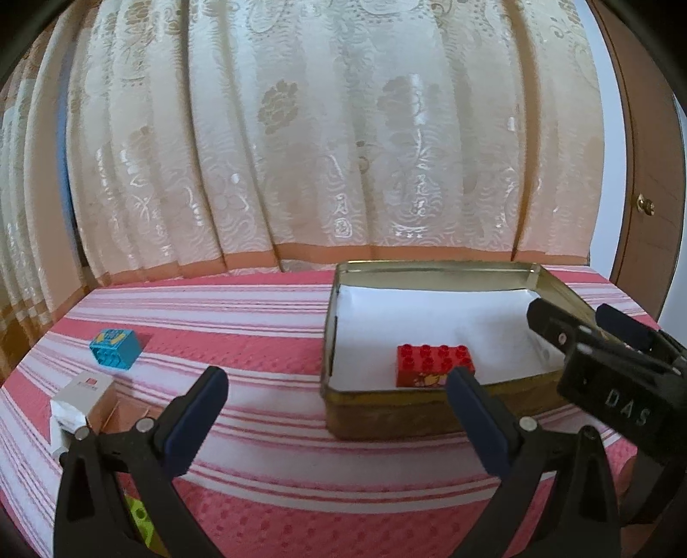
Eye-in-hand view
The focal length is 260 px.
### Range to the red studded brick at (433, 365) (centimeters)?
18.8 centimeters

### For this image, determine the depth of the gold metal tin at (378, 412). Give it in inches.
5.8 inches

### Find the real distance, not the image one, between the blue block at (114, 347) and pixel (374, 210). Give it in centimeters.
39.5 centimeters

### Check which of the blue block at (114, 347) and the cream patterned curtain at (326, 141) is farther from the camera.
The cream patterned curtain

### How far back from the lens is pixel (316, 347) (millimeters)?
259 millimeters

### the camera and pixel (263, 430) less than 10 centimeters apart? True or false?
False

